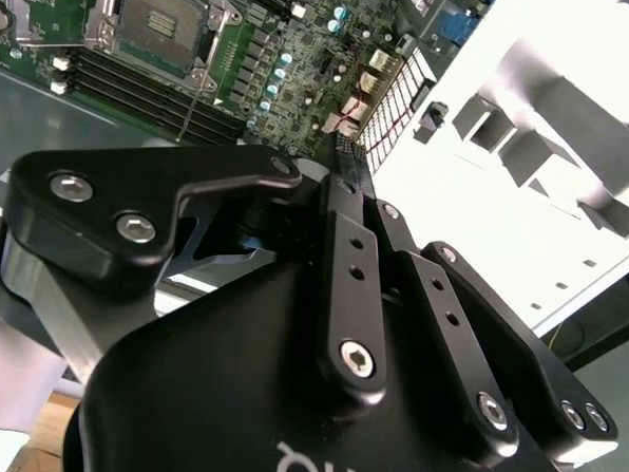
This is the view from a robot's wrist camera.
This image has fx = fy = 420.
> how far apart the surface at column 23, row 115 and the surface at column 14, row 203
31.1 cm
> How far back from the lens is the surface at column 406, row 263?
10.7 cm
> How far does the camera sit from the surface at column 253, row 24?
30.3 cm
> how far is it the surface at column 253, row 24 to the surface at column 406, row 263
26.2 cm
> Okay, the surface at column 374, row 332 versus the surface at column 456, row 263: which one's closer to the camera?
the surface at column 374, row 332
